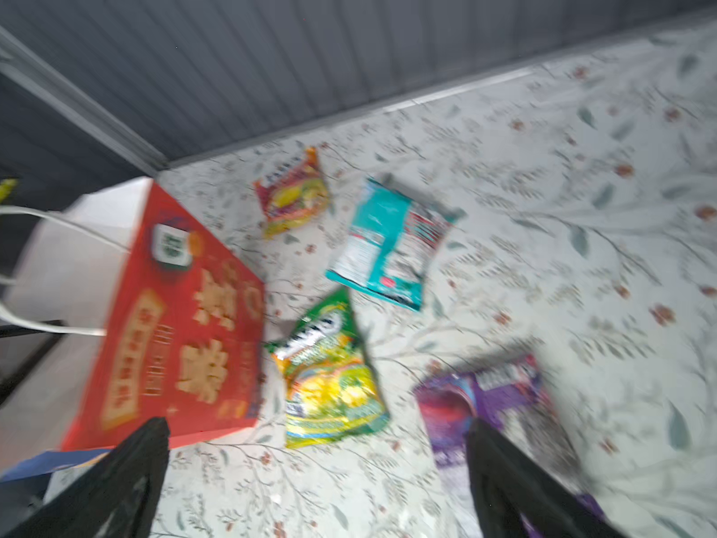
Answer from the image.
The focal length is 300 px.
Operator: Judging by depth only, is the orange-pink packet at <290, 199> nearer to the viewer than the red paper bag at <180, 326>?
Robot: No.
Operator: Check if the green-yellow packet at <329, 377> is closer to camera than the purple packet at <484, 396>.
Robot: No.
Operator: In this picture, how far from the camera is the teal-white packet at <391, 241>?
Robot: 15.9 in.
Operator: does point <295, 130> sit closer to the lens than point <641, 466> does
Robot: No.
